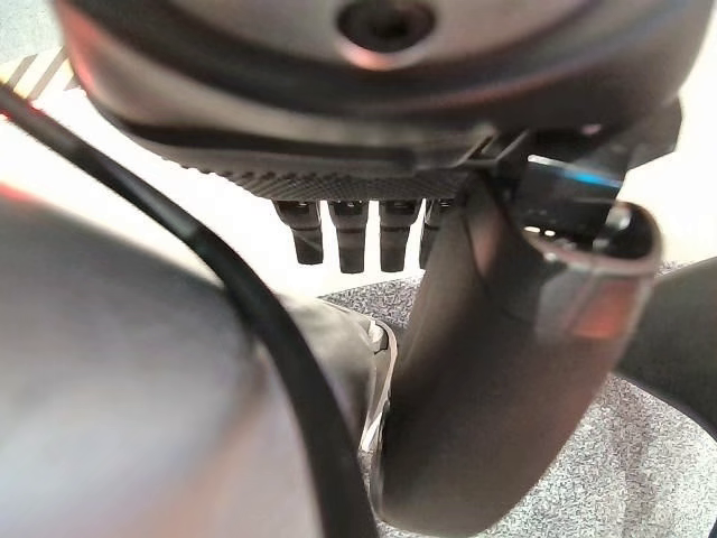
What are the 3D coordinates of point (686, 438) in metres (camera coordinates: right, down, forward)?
(0.449, 0.224, 0.490)

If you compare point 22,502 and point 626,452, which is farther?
point 626,452

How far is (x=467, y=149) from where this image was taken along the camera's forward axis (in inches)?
2.23

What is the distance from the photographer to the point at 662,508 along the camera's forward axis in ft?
1.55

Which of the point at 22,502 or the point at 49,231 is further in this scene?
the point at 49,231

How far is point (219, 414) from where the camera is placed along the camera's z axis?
6.6 cm

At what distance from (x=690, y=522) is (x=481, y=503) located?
2.080 ft

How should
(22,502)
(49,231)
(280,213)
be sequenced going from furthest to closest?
(280,213) > (49,231) > (22,502)

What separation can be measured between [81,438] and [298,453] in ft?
0.12

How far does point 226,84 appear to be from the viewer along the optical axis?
0.05 m

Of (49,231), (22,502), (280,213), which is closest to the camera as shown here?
(22,502)

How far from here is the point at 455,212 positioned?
0.07 m

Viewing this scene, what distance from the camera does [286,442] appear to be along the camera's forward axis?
0.07 m

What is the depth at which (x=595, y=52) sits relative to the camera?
4.3cm

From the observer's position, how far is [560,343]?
0.06 m

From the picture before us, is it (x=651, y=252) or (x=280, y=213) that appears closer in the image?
(x=651, y=252)

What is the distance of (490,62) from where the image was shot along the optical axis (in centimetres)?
4.5

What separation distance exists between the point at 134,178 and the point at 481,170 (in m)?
0.08

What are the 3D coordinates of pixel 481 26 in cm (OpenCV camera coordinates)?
(1.3, -3.2, 4.3)

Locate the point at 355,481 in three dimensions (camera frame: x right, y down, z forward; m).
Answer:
(-0.005, 0.045, 0.077)

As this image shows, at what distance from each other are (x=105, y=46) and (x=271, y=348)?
2.10 inches

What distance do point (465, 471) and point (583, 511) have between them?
1.693 ft

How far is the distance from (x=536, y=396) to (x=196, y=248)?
0.257ft
